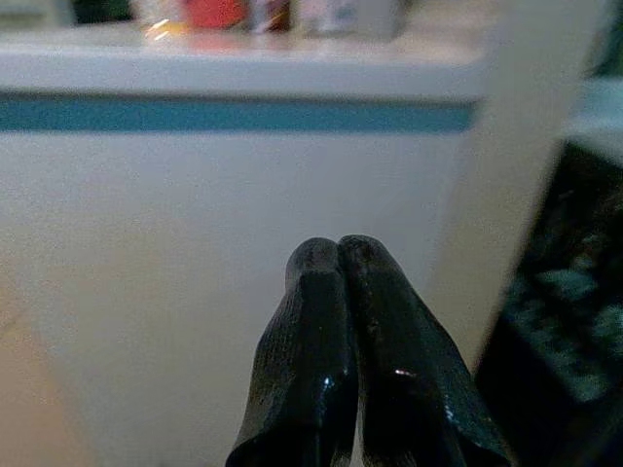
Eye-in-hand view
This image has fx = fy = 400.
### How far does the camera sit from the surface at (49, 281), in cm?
The depth is 52.8 centimeters.

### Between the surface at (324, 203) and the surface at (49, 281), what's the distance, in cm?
The distance is about 39.2 centimeters.

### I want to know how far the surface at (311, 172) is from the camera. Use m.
It's about 0.446 meters away.

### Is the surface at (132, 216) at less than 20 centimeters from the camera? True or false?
false

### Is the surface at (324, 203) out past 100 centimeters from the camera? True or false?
false

